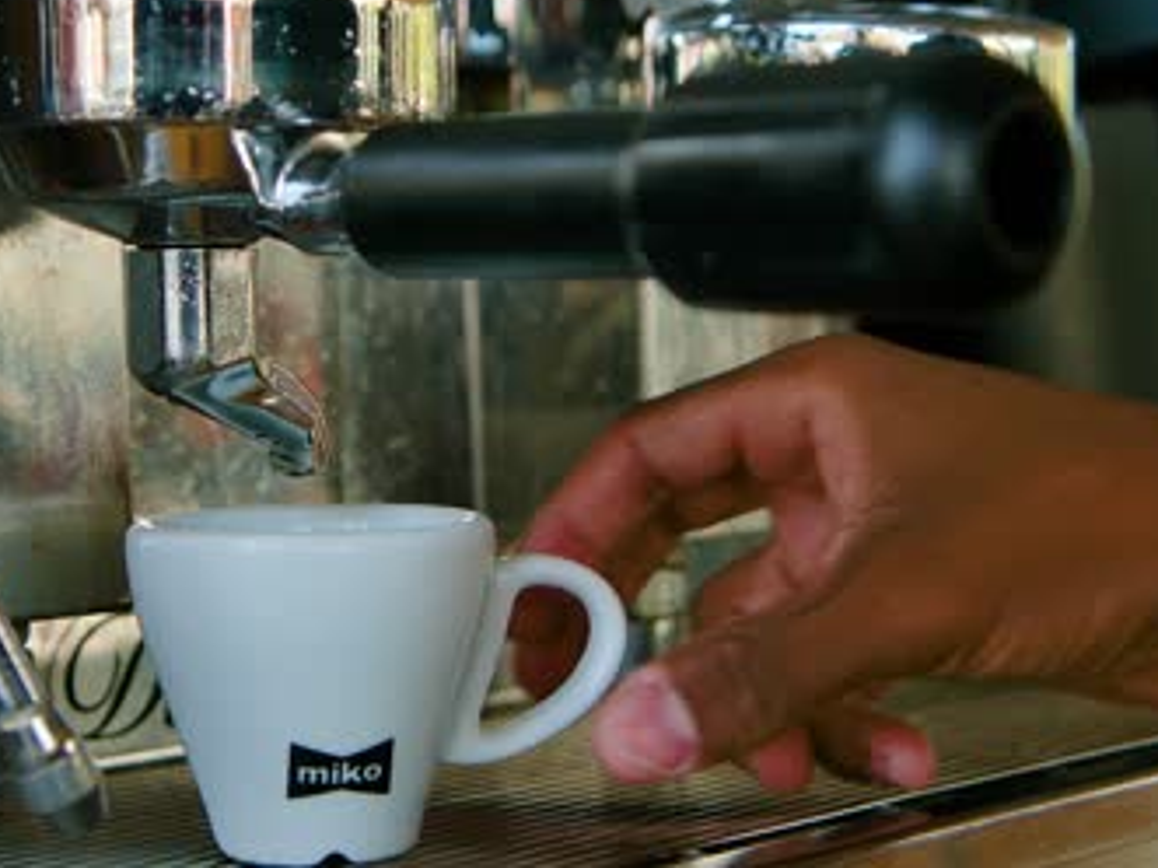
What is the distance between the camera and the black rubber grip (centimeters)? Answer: 56 cm
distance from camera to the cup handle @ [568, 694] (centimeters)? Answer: 70 cm
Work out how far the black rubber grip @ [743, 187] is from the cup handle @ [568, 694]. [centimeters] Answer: 16 cm
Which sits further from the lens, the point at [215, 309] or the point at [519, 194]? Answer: the point at [215, 309]
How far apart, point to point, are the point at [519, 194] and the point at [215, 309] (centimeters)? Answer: 12 cm
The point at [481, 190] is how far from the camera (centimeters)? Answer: 60 cm
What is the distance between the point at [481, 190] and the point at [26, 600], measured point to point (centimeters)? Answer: 17 cm
